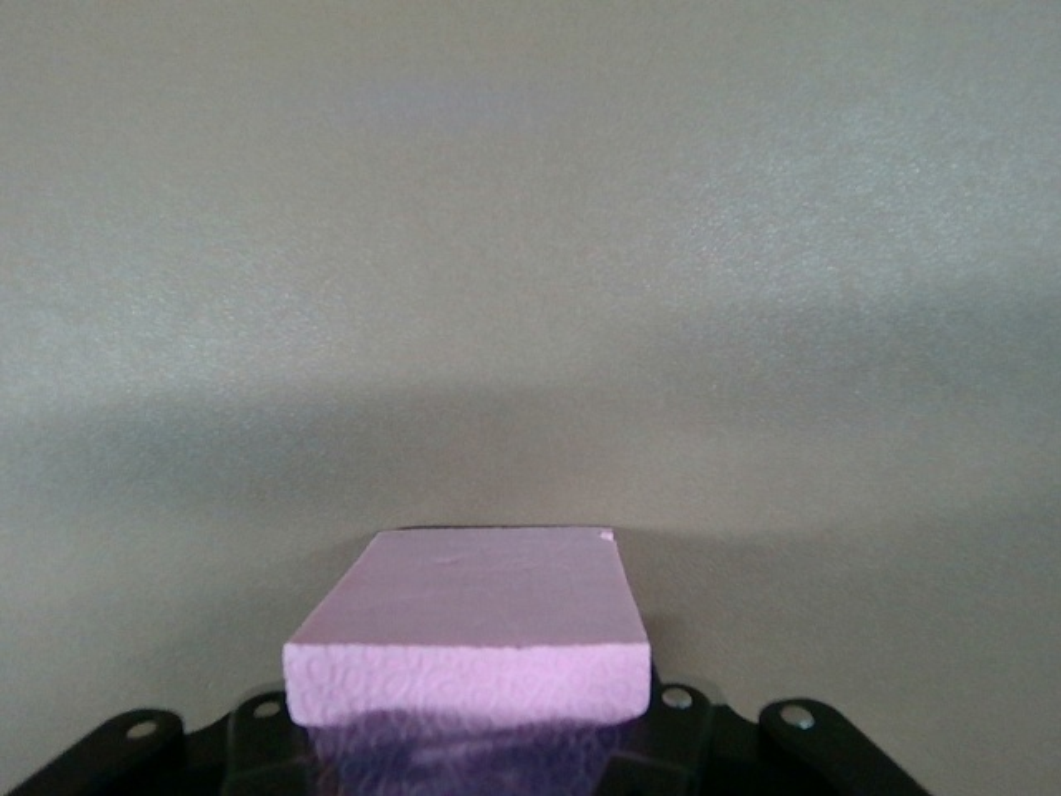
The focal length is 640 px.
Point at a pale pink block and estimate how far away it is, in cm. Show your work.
Location: (481, 626)
Opposite edges: (300, 627), (642, 627)
Size in pixels = 642 - 300 = 342 px
True size ≈ 5.9 cm
Distance = focal length * true size / size in pixels = 640 * 5.9 / 342 = 11.0 cm
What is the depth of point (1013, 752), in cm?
16.4
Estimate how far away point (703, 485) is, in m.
0.162
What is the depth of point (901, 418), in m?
0.158
